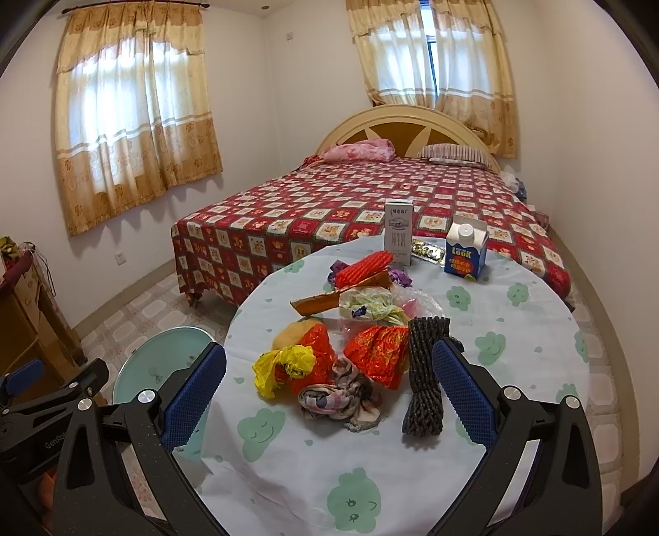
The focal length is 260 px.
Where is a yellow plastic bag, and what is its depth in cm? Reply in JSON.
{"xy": [299, 358], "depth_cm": 21.7}
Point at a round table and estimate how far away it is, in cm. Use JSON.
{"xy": [515, 371], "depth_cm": 23.8}
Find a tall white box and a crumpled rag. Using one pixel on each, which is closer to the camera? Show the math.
Tall white box: pixel (398, 237), depth ≈ 48.0 cm
Crumpled rag: pixel (340, 396), depth ≈ 22.7 cm
Comparison: 22.7 < 48.0
Closer: crumpled rag
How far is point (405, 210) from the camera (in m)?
0.447
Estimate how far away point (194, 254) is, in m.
1.183
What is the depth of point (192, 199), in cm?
203.1
